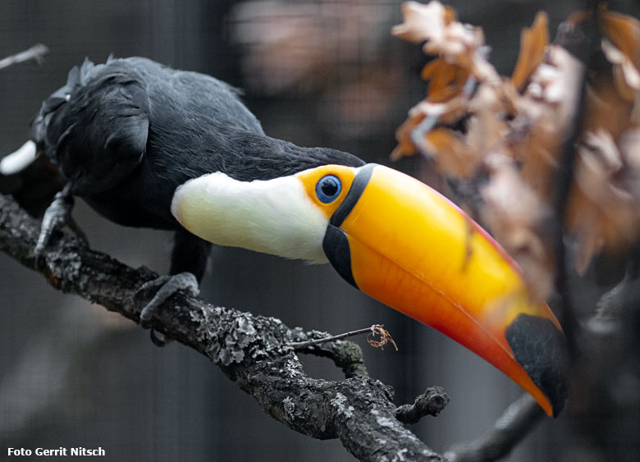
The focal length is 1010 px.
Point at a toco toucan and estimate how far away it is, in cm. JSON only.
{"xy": [290, 209], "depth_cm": 66.8}
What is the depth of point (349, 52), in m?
0.959
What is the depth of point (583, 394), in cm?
45.3
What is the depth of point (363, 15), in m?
0.938
